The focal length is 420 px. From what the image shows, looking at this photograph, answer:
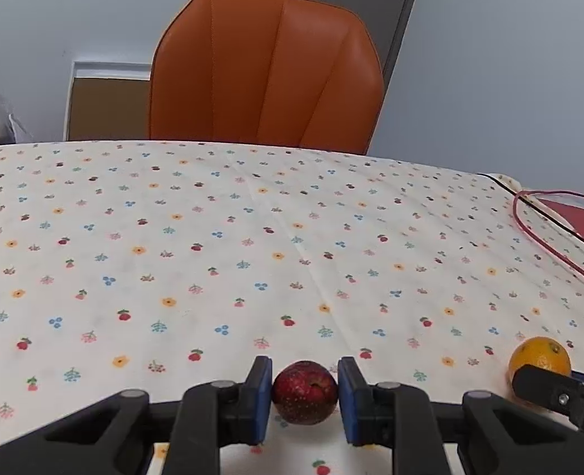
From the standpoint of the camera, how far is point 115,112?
1511mm

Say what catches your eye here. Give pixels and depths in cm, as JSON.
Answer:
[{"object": "small dark red fruit", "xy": [305, 392], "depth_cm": 13.3}]

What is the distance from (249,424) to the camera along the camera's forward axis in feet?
0.313

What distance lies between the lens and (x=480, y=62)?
1.259m

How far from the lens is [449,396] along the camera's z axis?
201 millimetres

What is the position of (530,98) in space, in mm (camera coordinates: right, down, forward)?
(713, -434, 1055)

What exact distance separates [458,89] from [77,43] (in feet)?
4.983

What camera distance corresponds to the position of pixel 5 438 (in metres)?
0.129

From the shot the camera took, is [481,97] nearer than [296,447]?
No

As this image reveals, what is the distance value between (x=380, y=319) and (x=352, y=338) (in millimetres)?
27

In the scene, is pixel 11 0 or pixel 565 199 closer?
pixel 565 199

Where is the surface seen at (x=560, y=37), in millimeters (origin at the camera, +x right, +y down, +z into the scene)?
(768, -601, 913)

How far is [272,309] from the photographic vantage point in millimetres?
232

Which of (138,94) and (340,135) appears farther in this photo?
(138,94)

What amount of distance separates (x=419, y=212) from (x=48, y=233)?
1.009 feet

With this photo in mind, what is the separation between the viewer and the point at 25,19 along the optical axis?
4.169 ft

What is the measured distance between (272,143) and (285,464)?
83.4 centimetres

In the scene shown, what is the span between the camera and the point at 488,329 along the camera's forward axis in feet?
0.834
